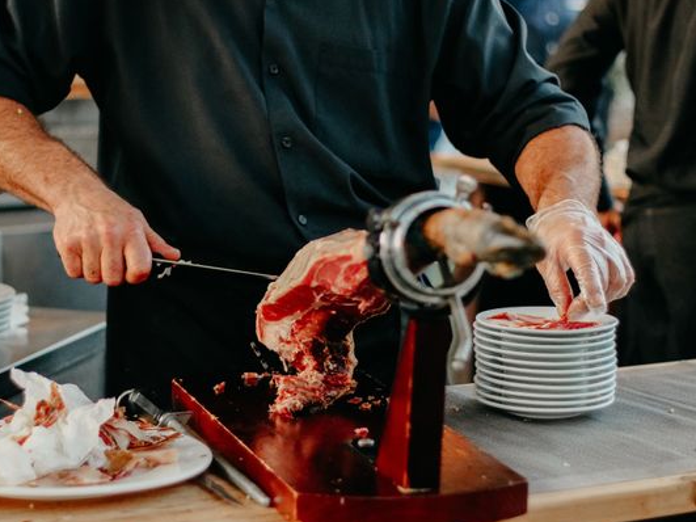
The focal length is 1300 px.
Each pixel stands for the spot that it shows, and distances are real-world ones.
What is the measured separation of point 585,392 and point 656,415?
165 millimetres

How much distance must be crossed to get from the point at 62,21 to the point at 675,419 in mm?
1440

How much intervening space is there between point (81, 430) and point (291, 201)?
37.1 inches

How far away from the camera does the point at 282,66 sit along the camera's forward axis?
8.79ft

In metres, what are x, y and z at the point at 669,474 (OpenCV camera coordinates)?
(0.47, 0.31, 1.92)

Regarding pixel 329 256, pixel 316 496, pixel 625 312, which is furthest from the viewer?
pixel 625 312

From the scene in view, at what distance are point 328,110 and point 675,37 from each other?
1.70m

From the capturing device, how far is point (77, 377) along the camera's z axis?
141 inches

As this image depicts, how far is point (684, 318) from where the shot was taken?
13.5 ft

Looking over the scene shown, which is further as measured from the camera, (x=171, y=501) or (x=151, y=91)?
(x=151, y=91)

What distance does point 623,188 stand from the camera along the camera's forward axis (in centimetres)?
514

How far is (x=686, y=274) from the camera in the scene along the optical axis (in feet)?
13.3

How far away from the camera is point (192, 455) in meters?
1.90

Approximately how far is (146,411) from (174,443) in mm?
190

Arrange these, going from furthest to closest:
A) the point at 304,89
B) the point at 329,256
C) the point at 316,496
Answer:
the point at 304,89, the point at 329,256, the point at 316,496

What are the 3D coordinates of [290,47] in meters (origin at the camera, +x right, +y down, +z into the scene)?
(-0.12, -0.44, 2.68)

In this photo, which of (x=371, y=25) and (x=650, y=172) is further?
(x=650, y=172)

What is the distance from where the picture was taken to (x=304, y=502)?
1676 mm

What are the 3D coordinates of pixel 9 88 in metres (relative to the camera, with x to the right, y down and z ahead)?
(-0.69, -0.35, 2.62)

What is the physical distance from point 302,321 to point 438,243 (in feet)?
1.62

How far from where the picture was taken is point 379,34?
277 cm

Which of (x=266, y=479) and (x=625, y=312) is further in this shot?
(x=625, y=312)

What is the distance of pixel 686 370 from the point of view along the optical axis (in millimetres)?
2581
